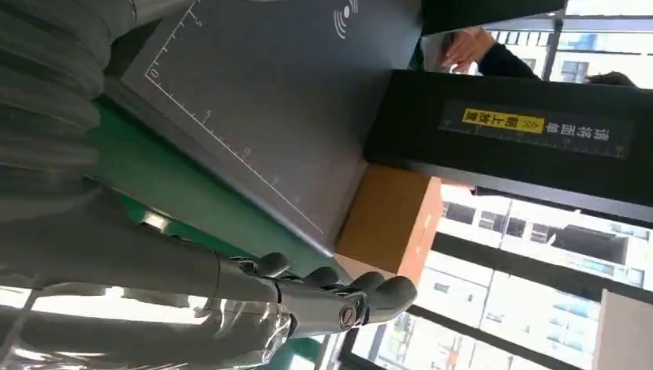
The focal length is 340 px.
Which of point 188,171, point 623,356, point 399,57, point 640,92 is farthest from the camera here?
point 623,356

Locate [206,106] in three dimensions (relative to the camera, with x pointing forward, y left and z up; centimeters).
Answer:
(24.2, 8.5, 5.5)

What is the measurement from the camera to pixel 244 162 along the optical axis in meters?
0.290

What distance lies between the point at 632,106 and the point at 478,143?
0.553 ft

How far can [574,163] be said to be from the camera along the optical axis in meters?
0.390

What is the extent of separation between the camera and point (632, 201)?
1.171 ft

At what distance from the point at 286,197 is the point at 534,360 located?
2.849 m

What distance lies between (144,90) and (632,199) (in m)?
0.465

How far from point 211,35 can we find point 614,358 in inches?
102.82

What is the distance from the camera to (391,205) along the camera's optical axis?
1.675 ft

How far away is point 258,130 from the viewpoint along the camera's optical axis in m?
0.295

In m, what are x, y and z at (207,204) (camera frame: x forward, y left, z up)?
(0.308, 0.108, -0.018)

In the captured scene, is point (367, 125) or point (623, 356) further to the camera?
point (623, 356)

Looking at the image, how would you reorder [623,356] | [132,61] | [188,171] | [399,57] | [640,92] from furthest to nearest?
[623,356] > [399,57] > [640,92] > [188,171] > [132,61]

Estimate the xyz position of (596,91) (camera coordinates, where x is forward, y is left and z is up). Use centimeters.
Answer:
(41.0, -32.8, 11.3)

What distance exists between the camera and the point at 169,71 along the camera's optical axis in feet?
0.692

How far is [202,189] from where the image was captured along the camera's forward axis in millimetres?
297

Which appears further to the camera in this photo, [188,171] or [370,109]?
[370,109]

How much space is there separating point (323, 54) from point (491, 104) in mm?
245

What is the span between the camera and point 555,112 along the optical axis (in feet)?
1.376

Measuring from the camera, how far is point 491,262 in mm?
2792

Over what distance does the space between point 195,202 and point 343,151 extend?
21.0cm
